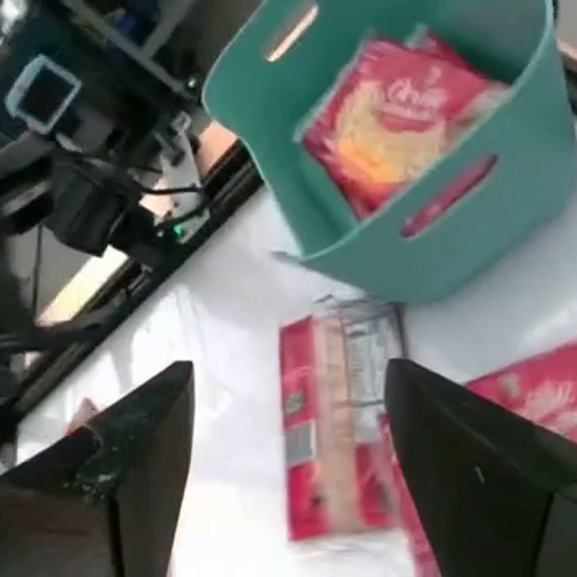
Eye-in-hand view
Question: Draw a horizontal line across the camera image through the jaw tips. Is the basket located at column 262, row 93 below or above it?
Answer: above

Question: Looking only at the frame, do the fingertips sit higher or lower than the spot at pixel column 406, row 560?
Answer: higher

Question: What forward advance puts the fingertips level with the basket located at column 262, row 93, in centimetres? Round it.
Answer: 39 cm

